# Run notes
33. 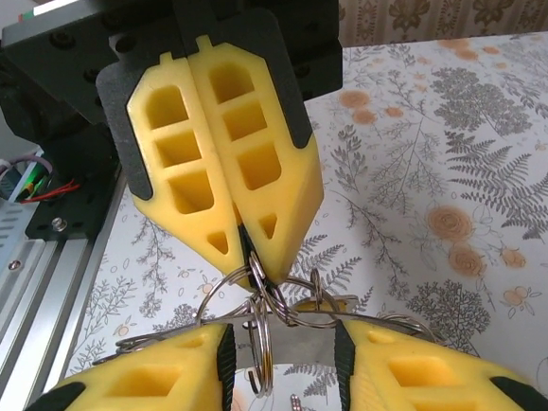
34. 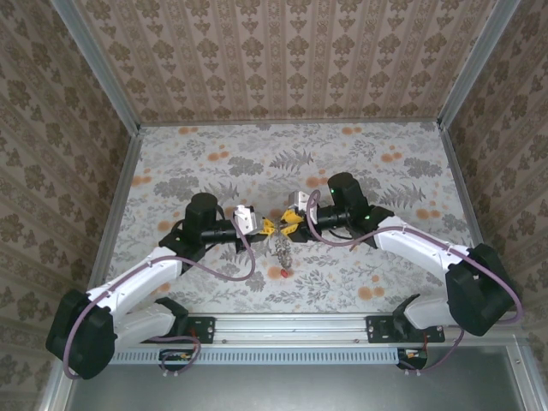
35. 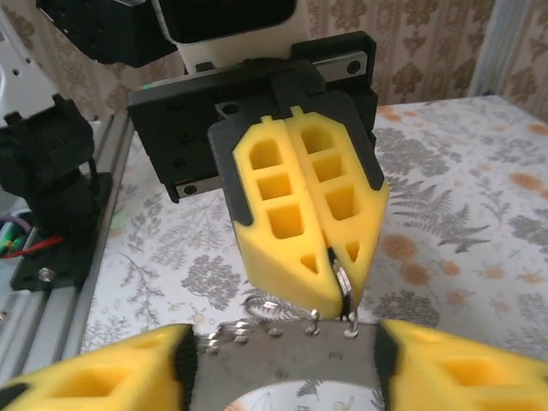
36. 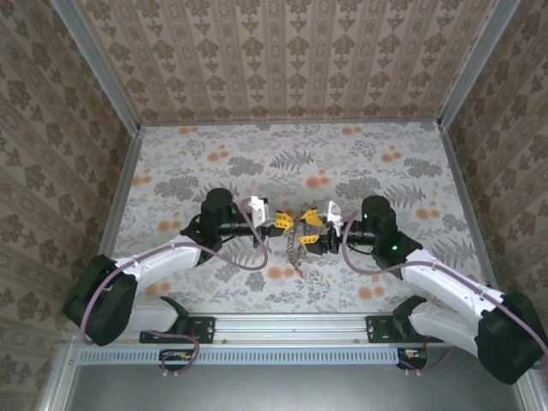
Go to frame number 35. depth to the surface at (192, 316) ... 34.5 cm
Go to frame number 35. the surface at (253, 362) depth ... 11.0 cm
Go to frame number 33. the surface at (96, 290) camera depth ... 32.0 cm
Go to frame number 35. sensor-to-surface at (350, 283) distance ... 10.6 cm
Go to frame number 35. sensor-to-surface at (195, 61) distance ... 14.2 cm
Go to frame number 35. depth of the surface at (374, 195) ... 11.6 cm
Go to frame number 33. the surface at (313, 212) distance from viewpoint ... 10.9 cm
